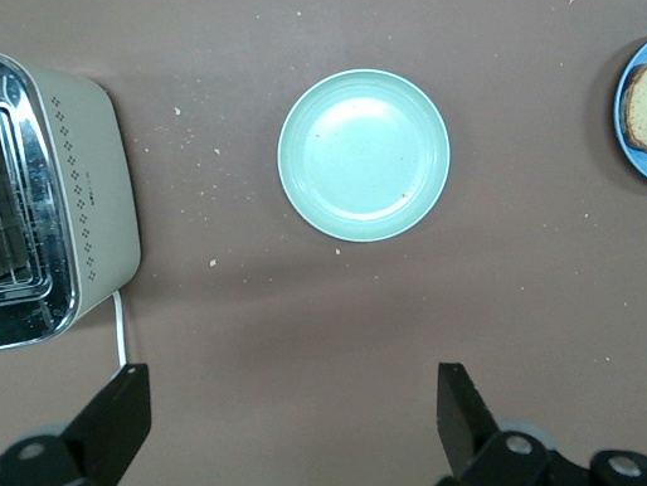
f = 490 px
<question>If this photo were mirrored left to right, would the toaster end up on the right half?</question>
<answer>yes</answer>
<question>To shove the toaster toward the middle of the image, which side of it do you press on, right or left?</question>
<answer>left</answer>
